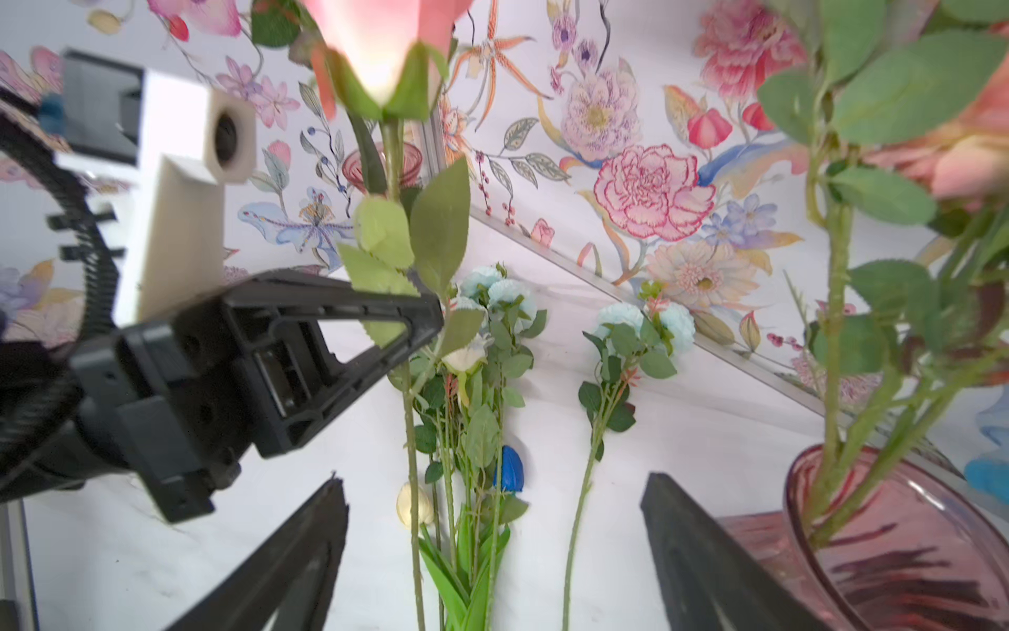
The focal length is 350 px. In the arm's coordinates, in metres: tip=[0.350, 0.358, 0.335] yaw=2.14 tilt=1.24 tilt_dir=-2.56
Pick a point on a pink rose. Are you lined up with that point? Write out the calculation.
Pink rose: pixel (373, 29)
Spot straight below the gripper: (506, 626)
Gap right in the image ~ -0.035 m
Gap up in the image ~ 0.099 m
Image right, in the arm's axes = (cos(yaw), sin(yaw)) = (cos(2.14), sin(2.14)) = (-0.539, 0.842)
Image up, in the arm's axes = (-sin(yaw), cos(yaw)) = (-0.842, -0.539)
Move = gap right * image right + gap up * image up = -0.035 * (-0.539, 0.842) + 0.099 * (-0.842, -0.539) = (-0.064, -0.083) m
Goal = tip + move = (0.350, 0.358) + (-0.064, -0.083) = (0.286, 0.275) m
Length of the move = sqrt((-0.064)**2 + (-0.083)**2) = 0.105 m
Lined up (within 0.02 m)? 0.105 >= 0.02, so no
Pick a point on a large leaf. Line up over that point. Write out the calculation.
Large leaf: pixel (884, 106)
Spot straight below the gripper: (506, 626)
Gap right in the image ~ 0.141 m
Gap up in the image ~ 0.104 m
Image right, in the arm's axes = (cos(yaw), sin(yaw)) = (cos(2.14), sin(2.14)) = (-0.539, 0.842)
Image up, in the arm's axes = (-sin(yaw), cos(yaw)) = (-0.842, -0.539)
Move = gap right * image right + gap up * image up = 0.141 * (-0.539, 0.842) + 0.104 * (-0.842, -0.539) = (-0.164, 0.063) m
Goal = tip + move = (0.350, 0.358) + (-0.164, 0.063) = (0.186, 0.421) m
Length of the move = sqrt((-0.164)**2 + 0.063**2) = 0.176 m
Lined up before the move (within 0.02 m)? 0.176 >= 0.02, so no
